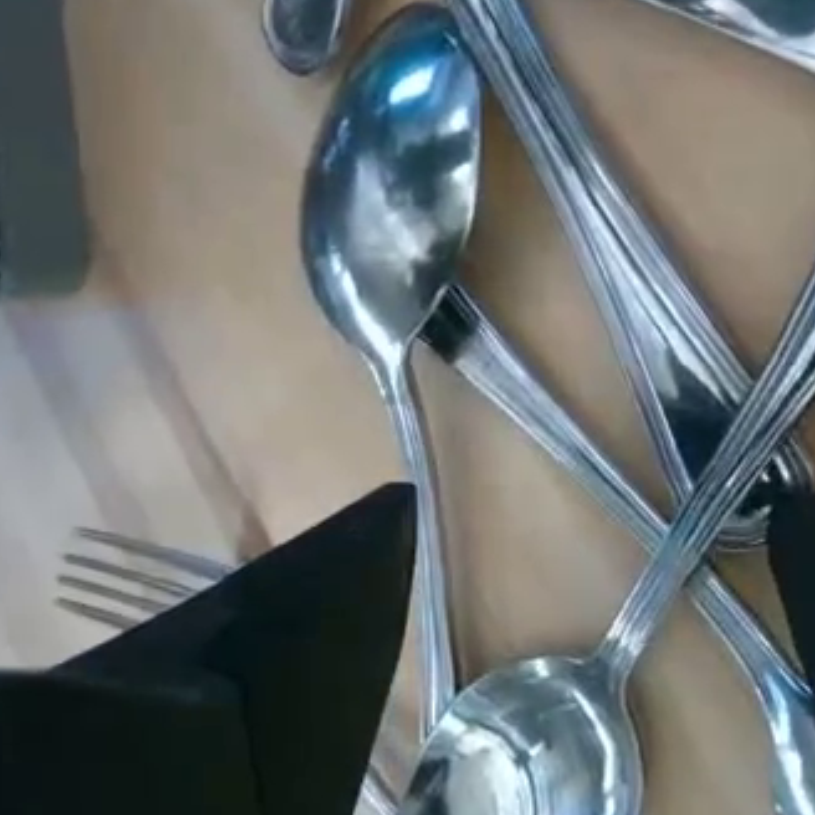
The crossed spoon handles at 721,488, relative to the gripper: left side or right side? right
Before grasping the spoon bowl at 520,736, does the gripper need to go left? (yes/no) yes
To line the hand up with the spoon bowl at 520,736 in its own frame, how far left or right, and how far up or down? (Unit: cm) 1.1 to the left, 4.7 down
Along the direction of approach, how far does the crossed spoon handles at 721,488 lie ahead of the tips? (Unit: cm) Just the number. 1.3
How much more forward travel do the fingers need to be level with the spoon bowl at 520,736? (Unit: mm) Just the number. 10
